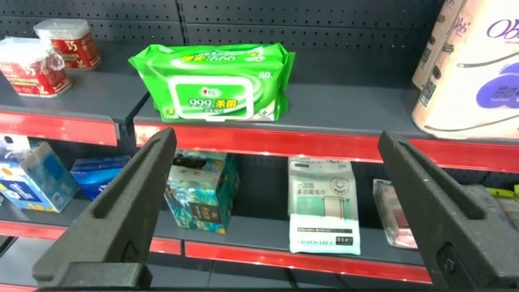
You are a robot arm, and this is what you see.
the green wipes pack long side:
20 cm
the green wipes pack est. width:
11 cm
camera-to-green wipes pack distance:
35 cm
